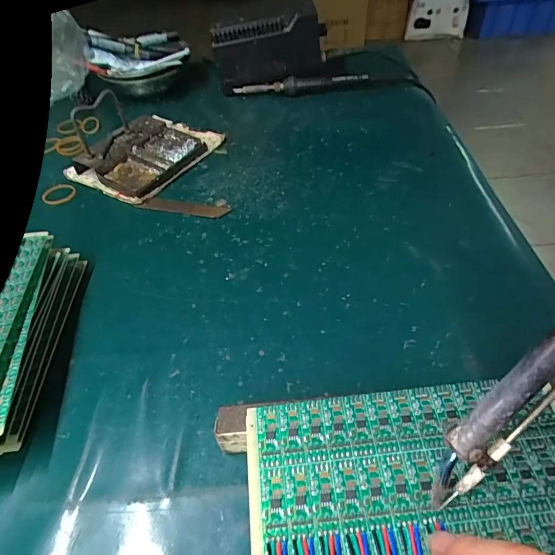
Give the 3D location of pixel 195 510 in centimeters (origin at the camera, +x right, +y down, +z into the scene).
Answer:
(-4.5, 12.7, 22.3)

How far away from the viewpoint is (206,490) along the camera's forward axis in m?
0.23

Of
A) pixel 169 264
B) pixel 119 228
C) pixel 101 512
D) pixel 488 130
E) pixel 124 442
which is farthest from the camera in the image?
pixel 488 130

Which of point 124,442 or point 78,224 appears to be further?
point 78,224

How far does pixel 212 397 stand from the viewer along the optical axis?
27.0 cm

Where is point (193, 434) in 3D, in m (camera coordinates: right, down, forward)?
(-0.052, 0.097, 0.253)

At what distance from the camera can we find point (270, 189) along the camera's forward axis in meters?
0.42

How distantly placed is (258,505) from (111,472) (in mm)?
98

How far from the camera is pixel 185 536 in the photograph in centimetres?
21.5

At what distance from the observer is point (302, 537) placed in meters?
0.19

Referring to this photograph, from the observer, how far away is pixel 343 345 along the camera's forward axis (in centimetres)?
29.1

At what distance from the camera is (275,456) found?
0.690 feet

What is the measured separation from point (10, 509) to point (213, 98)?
0.53m

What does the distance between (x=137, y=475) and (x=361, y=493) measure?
12.9 cm

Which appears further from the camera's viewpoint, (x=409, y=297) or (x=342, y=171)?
(x=342, y=171)

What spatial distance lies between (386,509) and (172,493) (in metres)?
0.12

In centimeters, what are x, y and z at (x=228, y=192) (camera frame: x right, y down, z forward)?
(-5.1, -8.9, 42.8)

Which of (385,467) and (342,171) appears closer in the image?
(385,467)

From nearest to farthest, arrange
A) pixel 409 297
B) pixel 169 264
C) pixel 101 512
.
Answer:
pixel 101 512 < pixel 409 297 < pixel 169 264

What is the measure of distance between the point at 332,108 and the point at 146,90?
26.1 cm

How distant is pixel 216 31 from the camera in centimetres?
53.6

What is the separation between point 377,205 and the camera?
0.40 meters

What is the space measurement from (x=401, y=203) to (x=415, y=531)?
0.923ft
